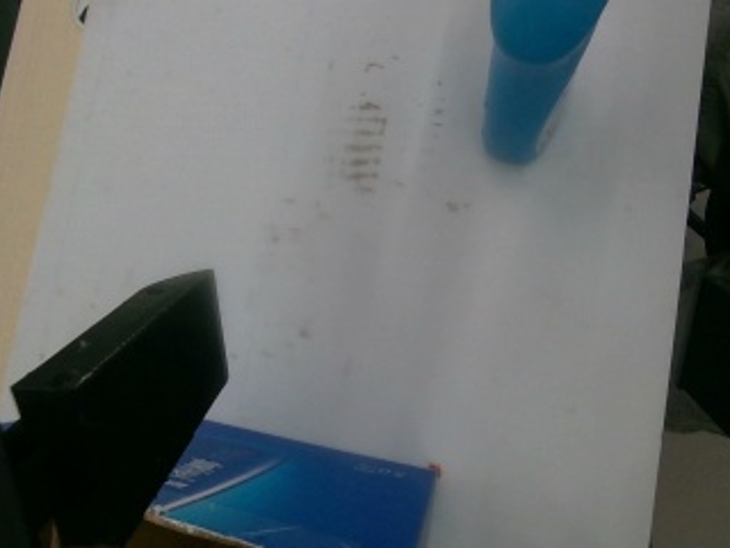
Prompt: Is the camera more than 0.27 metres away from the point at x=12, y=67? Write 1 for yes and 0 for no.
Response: 1

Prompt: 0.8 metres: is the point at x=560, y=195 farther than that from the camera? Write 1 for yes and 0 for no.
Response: 0

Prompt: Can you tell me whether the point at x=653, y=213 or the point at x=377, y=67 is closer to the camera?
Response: The point at x=653, y=213.

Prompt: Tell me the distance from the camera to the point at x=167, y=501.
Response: Roughly 0.230 metres.

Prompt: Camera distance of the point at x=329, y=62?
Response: Roughly 0.396 metres.

